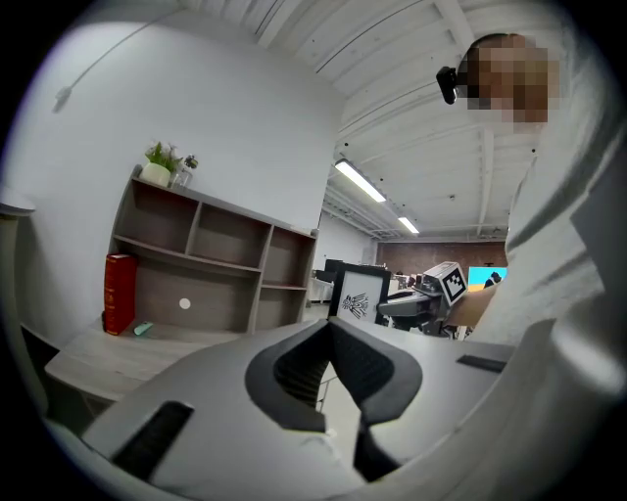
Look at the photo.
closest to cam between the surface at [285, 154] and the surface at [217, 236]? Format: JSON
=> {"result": "surface at [217, 236]"}
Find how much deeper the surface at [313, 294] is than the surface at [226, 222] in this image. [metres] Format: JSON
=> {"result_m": 3.2}
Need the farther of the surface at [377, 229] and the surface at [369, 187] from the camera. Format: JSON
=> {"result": "surface at [377, 229]"}
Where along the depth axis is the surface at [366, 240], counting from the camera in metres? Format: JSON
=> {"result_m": 4.7}
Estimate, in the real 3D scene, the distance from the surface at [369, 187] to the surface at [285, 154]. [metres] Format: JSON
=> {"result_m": 1.7}
